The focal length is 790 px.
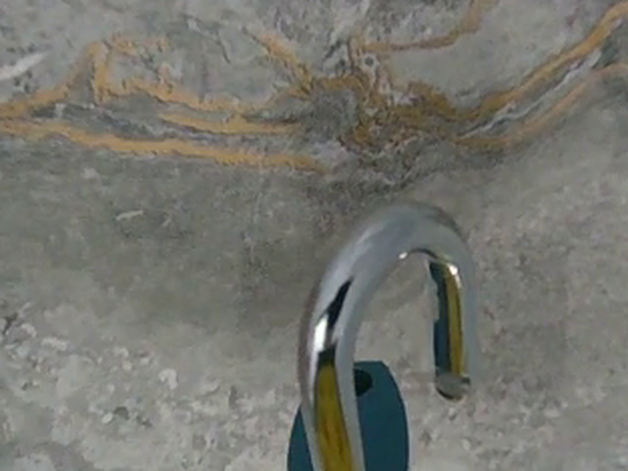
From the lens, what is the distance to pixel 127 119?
118 millimetres

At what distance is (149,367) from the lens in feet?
0.406

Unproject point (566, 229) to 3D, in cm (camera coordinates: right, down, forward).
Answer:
(3.7, -0.1, 11.4)

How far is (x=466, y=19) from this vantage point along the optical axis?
0.364ft

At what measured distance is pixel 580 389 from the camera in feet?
0.385

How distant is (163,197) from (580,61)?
0.063m

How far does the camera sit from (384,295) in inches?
4.65

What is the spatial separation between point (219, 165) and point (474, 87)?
38mm

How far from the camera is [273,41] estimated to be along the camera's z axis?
11.4cm

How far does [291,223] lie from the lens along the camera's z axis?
0.118 metres

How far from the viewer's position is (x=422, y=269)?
0.384ft

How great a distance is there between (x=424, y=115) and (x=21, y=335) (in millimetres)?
71

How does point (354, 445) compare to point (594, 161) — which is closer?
point (354, 445)

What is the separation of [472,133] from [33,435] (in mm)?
85

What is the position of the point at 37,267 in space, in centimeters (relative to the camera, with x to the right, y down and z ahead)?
(-4.3, 0.5, 12.3)

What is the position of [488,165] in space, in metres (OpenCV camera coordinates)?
(0.025, -0.010, 0.114)

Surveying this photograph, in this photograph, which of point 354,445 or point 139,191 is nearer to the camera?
point 354,445

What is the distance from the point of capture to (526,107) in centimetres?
11.2

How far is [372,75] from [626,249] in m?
0.045

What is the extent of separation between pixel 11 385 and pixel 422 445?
6.7cm
